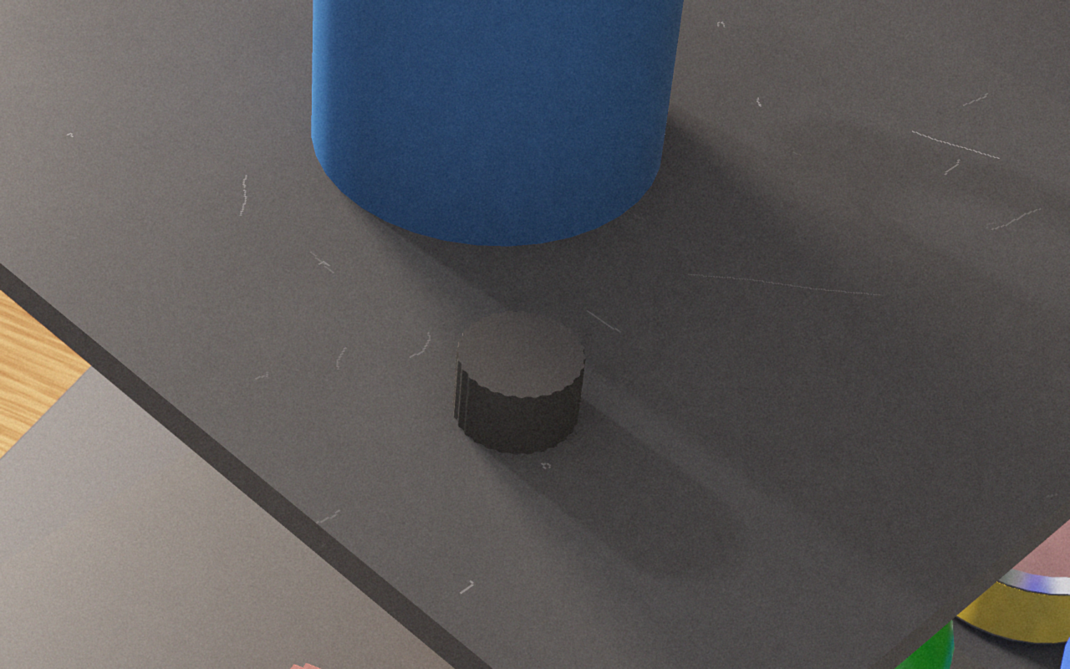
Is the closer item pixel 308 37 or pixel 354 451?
pixel 354 451

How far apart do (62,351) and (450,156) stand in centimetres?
184.9

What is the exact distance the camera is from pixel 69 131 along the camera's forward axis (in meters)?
0.45

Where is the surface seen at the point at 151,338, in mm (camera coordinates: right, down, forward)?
(-69, 1, 410)

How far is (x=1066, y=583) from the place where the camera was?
0.80 m

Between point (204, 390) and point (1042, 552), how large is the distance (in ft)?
1.56

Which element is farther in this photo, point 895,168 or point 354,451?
point 895,168

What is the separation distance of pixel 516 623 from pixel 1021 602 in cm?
47.3

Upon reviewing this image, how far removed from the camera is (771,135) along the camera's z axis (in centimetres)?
47.0

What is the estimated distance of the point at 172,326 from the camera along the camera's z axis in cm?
41.3

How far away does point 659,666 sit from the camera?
1.189 ft

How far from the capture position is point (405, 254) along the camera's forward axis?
43.3 cm

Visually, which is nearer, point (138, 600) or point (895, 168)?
point (895, 168)

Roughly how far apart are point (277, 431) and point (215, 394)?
0.01 metres

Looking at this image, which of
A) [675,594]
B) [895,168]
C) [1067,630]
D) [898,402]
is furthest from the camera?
[1067,630]

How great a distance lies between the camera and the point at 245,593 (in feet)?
1.92

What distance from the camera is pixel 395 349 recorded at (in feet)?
1.35

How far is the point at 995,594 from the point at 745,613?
0.46 metres

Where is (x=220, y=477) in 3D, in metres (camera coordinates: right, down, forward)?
(-0.084, 0.038, 0.615)

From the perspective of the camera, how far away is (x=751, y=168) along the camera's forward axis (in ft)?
1.51

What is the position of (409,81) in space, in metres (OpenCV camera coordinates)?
(-0.023, -0.046, 0.415)

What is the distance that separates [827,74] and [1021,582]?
1.182ft

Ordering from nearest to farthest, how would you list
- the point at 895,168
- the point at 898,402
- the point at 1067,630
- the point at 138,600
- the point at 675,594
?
the point at 675,594 < the point at 898,402 < the point at 895,168 < the point at 138,600 < the point at 1067,630
